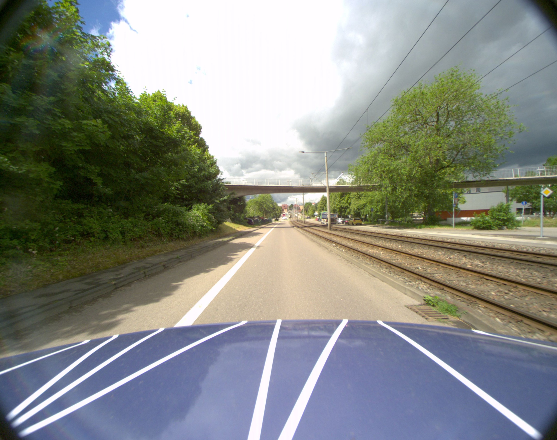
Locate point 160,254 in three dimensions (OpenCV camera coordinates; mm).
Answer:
(-5538, 1502, 9106)

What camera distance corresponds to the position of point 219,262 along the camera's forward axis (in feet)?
26.4

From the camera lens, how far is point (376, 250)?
10108 mm

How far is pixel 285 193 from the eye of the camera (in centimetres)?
3744

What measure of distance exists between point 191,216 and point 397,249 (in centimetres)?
1274

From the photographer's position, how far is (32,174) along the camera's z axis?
435 cm

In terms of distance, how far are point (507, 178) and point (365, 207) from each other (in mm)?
20431

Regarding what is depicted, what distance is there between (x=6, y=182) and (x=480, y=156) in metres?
33.0

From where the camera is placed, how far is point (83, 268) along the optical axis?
5916 mm

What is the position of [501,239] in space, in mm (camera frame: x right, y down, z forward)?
(14705, 1164, 12937)

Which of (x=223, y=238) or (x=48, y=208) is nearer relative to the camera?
(x=48, y=208)

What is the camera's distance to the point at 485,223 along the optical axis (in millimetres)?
19258

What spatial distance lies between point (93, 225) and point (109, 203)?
12.0 feet

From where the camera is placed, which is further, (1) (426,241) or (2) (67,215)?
(1) (426,241)

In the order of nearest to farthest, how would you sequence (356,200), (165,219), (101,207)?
(101,207) → (165,219) → (356,200)

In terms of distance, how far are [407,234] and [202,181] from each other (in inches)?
748

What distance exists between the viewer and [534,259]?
663 cm

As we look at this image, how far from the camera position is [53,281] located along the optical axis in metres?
4.94

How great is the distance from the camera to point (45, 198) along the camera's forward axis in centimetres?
528

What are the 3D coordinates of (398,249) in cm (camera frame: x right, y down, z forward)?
(602, 139, 986)

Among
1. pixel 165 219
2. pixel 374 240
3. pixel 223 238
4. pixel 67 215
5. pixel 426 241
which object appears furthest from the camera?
pixel 223 238

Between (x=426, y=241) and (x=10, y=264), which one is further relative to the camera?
(x=426, y=241)

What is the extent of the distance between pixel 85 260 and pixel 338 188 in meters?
32.9
